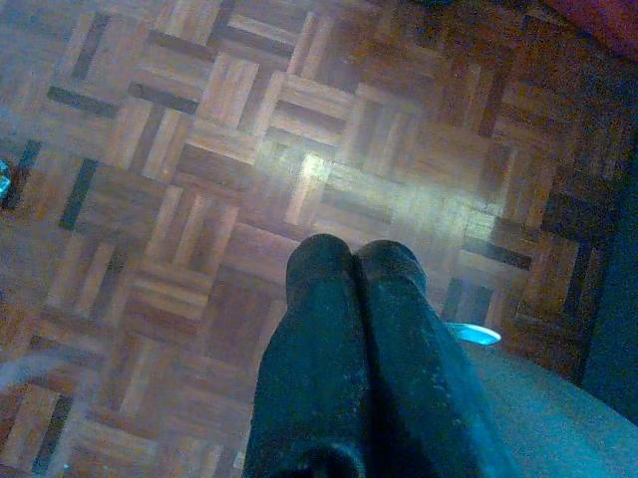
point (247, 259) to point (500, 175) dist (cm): 46
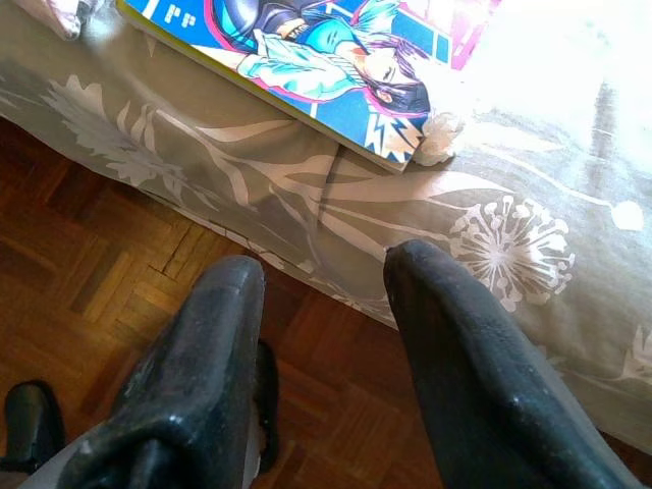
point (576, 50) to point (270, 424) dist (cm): 63
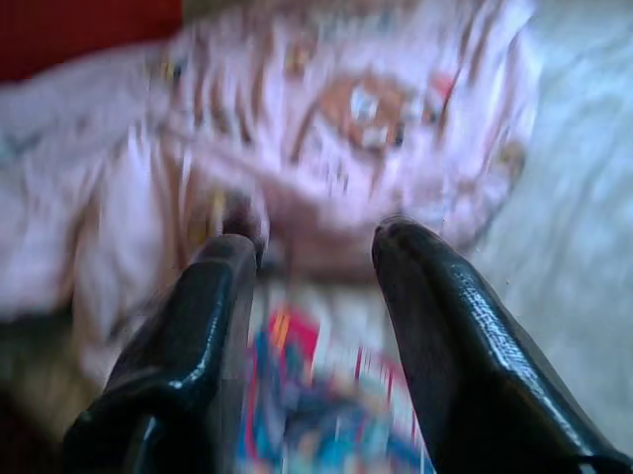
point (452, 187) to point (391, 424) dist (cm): 30
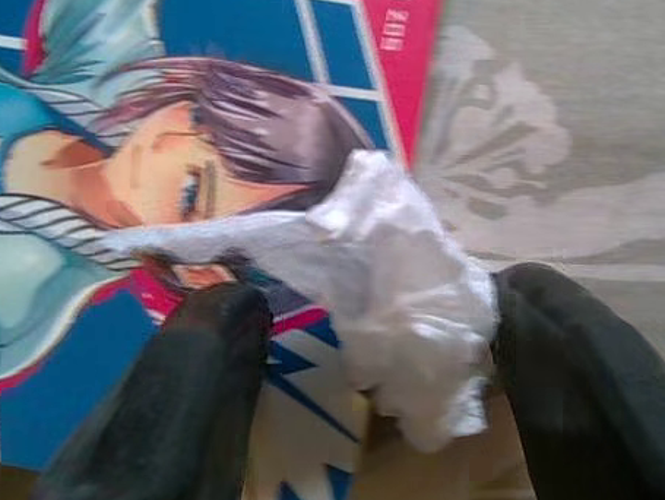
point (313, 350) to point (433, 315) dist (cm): 2
